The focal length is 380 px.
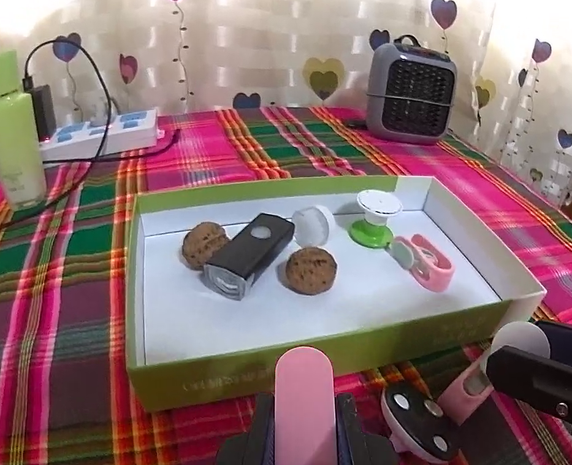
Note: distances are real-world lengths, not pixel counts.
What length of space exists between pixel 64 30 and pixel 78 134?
20.3 centimetres

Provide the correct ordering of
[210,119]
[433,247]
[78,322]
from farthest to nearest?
[210,119] > [433,247] > [78,322]

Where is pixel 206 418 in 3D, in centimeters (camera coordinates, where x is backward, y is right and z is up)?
(-15.4, -3.7, -8.3)

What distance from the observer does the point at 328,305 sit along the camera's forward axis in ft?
0.724

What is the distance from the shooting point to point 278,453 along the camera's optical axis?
0.300ft

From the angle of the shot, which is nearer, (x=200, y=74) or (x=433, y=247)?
(x=433, y=247)

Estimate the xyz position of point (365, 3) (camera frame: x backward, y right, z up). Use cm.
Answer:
(-52.9, 12.1, 38.2)

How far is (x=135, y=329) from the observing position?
6.65 inches

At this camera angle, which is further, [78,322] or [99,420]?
[78,322]

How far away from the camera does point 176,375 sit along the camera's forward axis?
0.142 m

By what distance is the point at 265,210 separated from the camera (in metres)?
0.280

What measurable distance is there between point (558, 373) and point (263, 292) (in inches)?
6.54

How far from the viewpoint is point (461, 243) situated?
275 millimetres

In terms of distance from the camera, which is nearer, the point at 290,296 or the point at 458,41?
the point at 290,296

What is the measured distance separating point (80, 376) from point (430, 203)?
293mm

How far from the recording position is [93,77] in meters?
0.489

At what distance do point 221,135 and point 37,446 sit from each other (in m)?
0.387

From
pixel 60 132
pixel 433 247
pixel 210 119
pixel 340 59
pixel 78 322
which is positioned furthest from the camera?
pixel 340 59

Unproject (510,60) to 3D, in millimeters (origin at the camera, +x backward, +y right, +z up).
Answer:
(-605, 432, 370)

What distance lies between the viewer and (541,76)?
717 mm

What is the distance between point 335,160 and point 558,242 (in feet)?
0.834

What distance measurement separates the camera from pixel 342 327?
20.7 cm

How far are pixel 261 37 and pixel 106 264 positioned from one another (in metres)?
0.437
